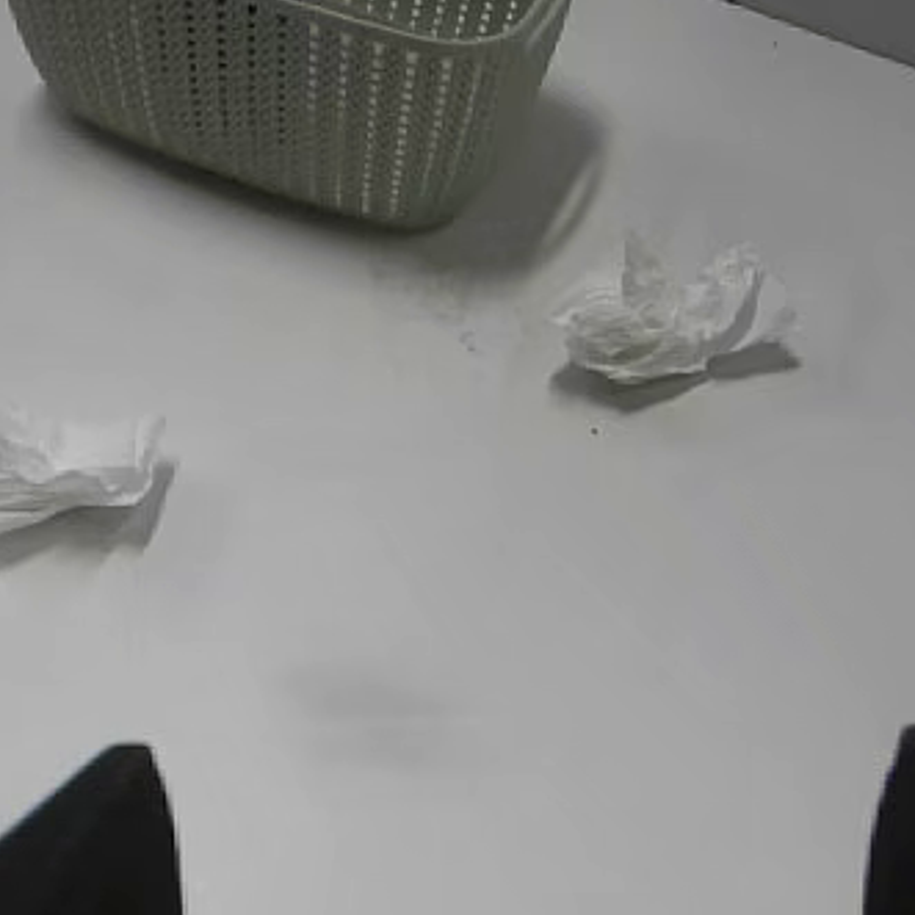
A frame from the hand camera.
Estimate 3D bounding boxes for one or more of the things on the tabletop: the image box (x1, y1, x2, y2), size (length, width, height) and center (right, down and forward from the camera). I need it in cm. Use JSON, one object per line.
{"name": "crumpled white tissue", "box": [553, 232, 796, 384], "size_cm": [9.4, 3.7, 3.8], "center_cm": [7.7, -4.9, 49.3]}

